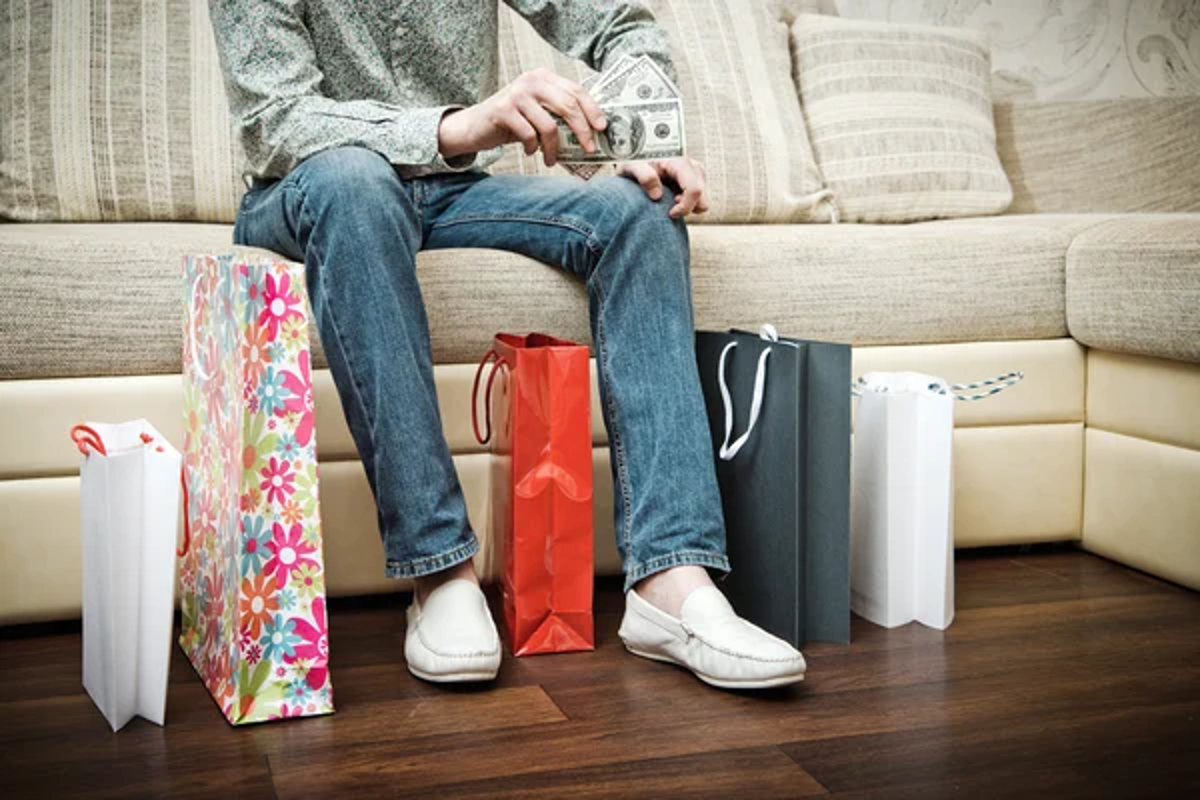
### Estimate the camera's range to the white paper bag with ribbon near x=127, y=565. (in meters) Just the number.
2.01

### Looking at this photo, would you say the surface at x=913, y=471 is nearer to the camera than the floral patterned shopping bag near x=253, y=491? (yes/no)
no

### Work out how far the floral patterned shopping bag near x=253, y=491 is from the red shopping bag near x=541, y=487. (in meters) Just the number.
0.37

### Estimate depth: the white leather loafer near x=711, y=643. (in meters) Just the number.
2.10

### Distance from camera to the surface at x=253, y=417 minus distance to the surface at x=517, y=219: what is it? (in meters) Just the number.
-0.41

